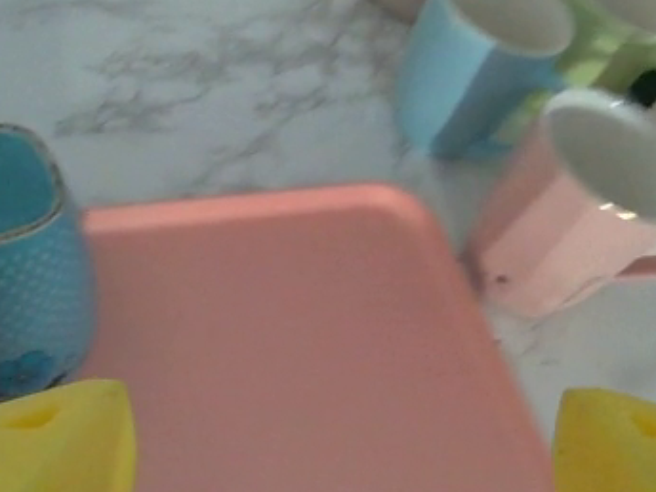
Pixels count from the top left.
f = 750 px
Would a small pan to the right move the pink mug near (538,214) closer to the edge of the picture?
no
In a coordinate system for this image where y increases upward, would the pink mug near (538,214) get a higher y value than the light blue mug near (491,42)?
no
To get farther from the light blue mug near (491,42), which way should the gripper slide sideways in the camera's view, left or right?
left
